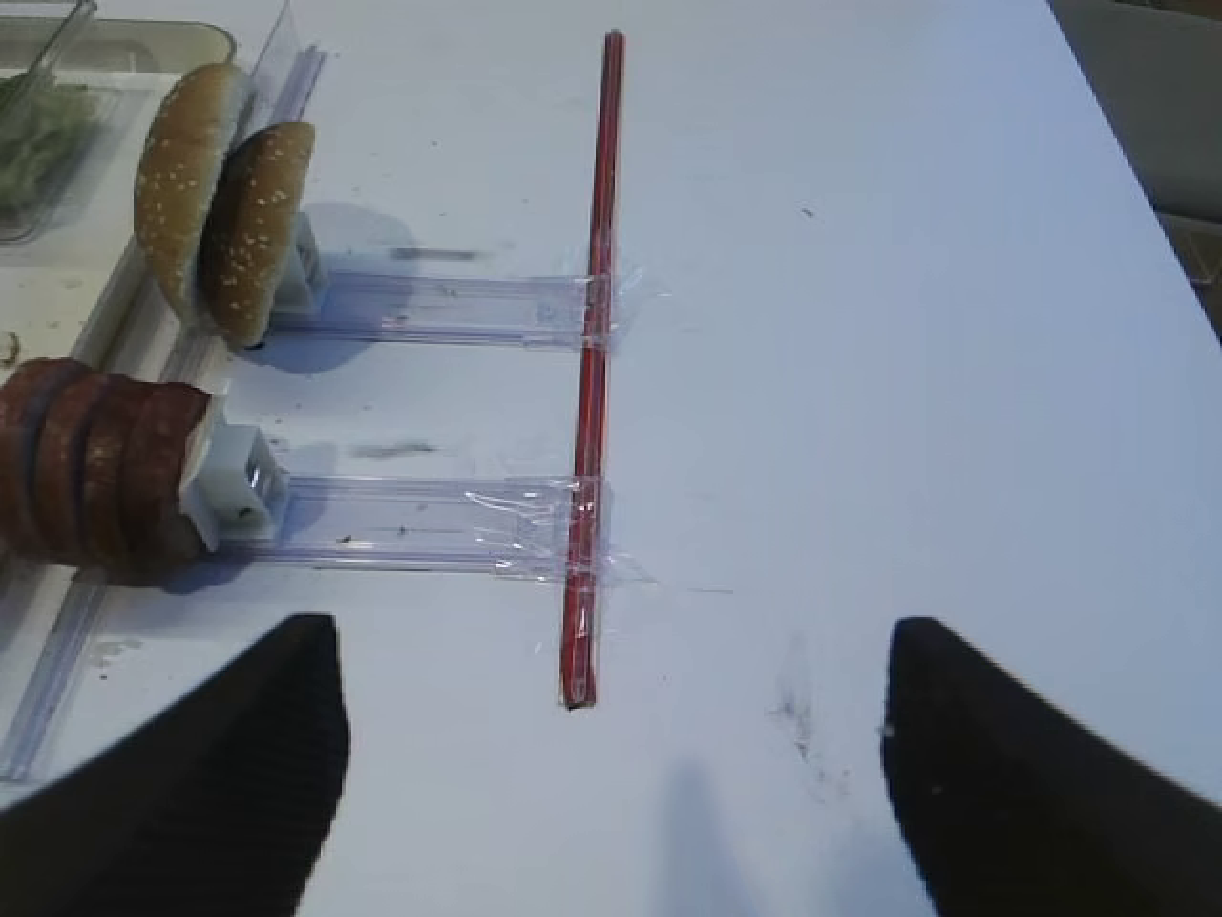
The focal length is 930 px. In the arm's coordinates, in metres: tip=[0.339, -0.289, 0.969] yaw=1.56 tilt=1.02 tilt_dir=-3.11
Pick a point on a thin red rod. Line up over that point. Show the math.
Thin red rod: at (596, 365)
Going straight down, the gripper lands: below the image
Gap right in the image ≈ -0.017 m
Gap up in the image ≈ 0.208 m
Image right, in the arm's axes = (cos(yaw), sin(yaw)) = (cos(1.56), sin(1.56)) = (0.011, 1.000)
Image up, in the arm's axes = (-sin(yaw), cos(yaw)) = (-1.000, 0.011)
Move = gap right × image right + gap up × image up = -0.017 × (0.011, 1.000) + 0.208 × (-1.000, 0.011) = (-0.208, -0.015) m
New position = tip + move = (0.339, -0.289) + (-0.208, -0.015) = (0.131, -0.304) m
Length of the move = √((-0.208)² + (-0.015)²) = 0.209 m
Lined up before moving (within 0.02 m)? 0.209 ≥ 0.02, so no
